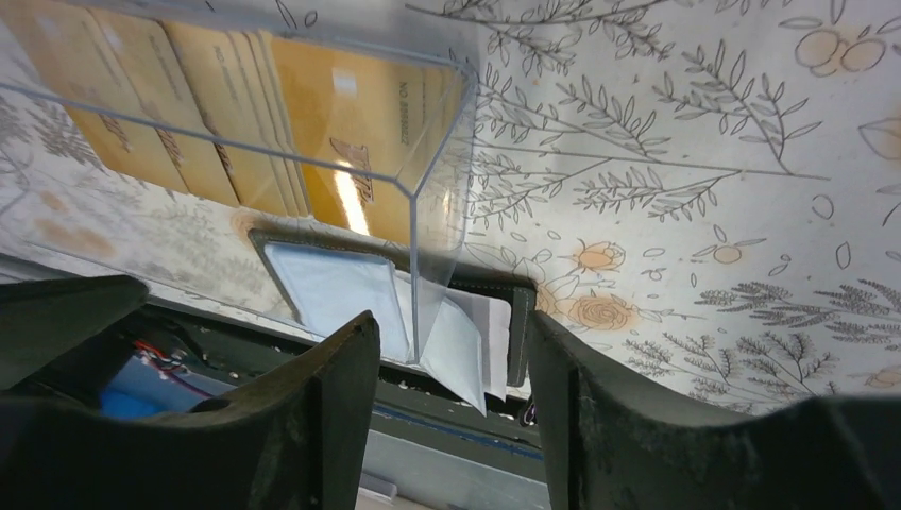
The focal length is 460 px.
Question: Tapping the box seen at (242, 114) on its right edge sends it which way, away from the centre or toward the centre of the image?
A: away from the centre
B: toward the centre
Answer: A

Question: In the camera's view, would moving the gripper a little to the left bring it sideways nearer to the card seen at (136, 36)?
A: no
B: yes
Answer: B

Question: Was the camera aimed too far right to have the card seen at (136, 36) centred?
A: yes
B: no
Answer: A

